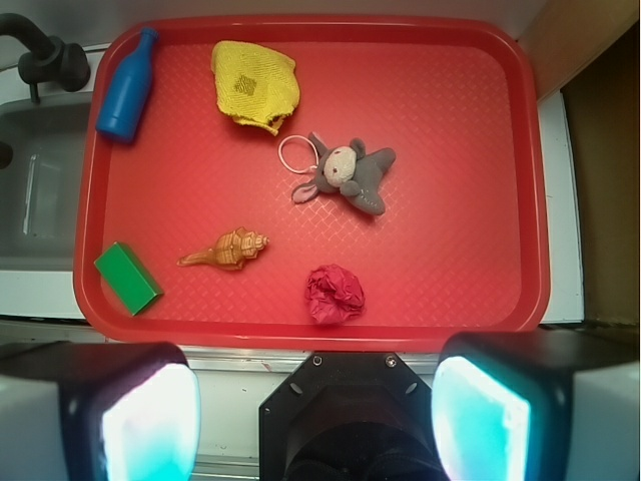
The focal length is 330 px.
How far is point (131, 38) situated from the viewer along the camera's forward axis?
12.17 inches

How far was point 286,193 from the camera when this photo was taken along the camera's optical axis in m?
0.30

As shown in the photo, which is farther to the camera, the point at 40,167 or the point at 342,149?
the point at 40,167

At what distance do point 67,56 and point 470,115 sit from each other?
1.286 ft

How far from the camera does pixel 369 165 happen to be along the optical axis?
27.0 cm

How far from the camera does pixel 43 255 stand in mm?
304

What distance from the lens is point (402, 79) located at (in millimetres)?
309

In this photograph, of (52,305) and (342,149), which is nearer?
(342,149)

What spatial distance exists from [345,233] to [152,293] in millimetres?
175

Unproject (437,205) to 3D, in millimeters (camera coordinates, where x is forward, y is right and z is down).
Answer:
(295, 119, -36)

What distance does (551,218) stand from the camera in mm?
310

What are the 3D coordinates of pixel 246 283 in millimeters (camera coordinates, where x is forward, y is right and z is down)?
(292, -51, 33)

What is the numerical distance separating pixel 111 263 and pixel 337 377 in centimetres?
21.8

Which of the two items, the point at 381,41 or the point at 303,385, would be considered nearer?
the point at 303,385

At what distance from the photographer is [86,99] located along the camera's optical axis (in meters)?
0.32

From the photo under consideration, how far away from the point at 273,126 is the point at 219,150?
0.06 metres

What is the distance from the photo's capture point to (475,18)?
0.987 ft

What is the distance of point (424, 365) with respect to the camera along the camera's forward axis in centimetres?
27.8

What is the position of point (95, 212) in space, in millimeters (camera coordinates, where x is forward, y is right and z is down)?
(294, -192, -30)

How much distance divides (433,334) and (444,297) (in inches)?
1.36

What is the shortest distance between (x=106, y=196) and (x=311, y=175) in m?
0.19
